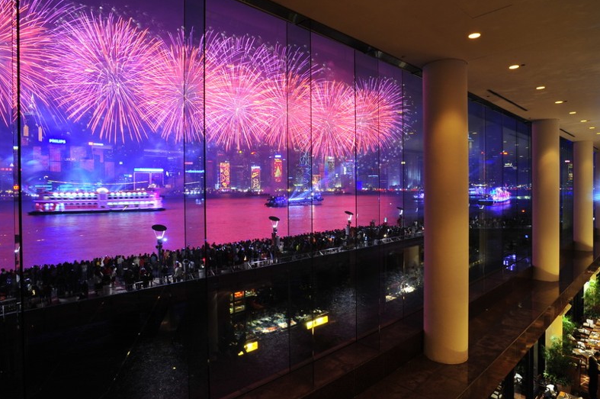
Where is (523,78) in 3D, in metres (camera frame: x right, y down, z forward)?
(3.77, -2.04, 5.63)

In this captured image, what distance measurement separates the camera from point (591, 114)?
8485mm

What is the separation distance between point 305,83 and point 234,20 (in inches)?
101

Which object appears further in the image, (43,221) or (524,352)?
(43,221)

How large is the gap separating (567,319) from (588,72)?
900cm

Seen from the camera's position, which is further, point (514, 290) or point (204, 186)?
point (514, 290)

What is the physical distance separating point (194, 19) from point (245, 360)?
4644 millimetres

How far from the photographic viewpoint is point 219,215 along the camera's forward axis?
42097mm

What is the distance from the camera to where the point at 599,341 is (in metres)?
10.5

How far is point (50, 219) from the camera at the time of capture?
2954 cm

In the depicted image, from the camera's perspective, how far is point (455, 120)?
4.83 m

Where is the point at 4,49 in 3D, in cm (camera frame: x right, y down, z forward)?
(-512, -259, 582)

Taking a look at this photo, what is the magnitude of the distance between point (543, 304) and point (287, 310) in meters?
5.85

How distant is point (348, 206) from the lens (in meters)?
42.0

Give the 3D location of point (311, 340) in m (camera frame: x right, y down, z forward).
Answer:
(0.18, 2.16, 5.23)

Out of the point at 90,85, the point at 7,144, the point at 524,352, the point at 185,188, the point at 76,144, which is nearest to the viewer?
the point at 185,188

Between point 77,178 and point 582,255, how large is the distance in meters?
19.8

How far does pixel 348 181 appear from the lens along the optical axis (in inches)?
325

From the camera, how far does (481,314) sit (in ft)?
23.4

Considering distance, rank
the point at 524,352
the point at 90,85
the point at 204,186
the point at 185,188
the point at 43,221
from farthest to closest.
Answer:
the point at 43,221
the point at 90,85
the point at 524,352
the point at 185,188
the point at 204,186

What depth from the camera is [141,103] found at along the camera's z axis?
7966mm

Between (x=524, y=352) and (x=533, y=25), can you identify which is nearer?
(x=533, y=25)

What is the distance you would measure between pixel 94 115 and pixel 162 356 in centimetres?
694
